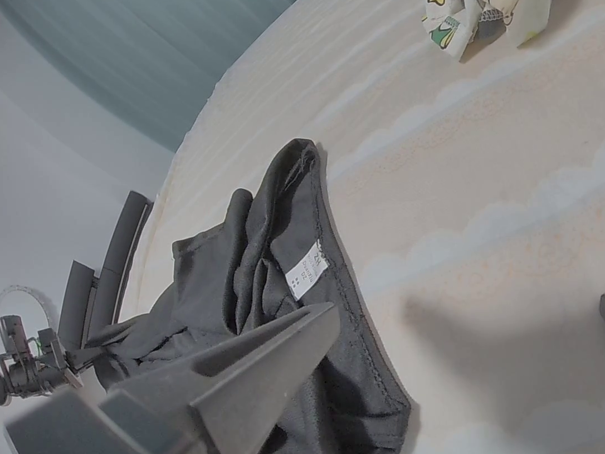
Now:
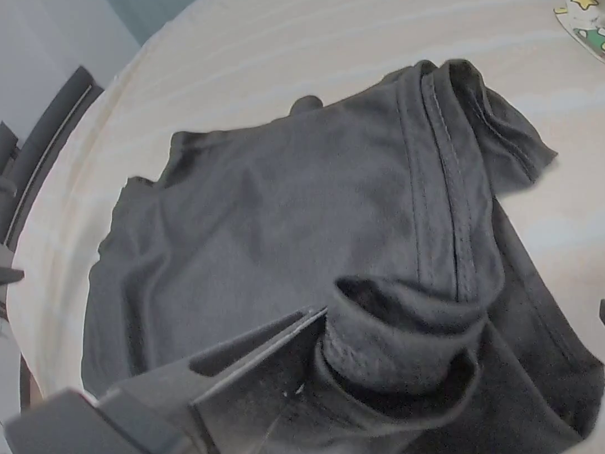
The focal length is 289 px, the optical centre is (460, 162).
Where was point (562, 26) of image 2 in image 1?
[426, 33]
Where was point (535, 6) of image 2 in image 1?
[410, 21]
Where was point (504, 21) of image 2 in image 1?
[380, 52]
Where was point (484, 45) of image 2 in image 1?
[361, 88]
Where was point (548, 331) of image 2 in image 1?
[360, 373]
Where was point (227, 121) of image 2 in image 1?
[216, 218]
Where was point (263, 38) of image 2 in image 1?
[238, 134]
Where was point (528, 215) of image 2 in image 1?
[362, 260]
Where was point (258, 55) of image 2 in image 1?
[234, 152]
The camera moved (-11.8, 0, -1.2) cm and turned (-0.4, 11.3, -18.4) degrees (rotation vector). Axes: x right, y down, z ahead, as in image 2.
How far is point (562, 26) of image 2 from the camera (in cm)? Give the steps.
In image 1: (426, 33)
Lens distortion: too large to triangulate
Depth ≈ 21.8 cm
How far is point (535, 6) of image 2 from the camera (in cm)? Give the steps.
In image 1: (410, 21)
Lens distortion: too large to triangulate
Depth ≈ 24.5 cm
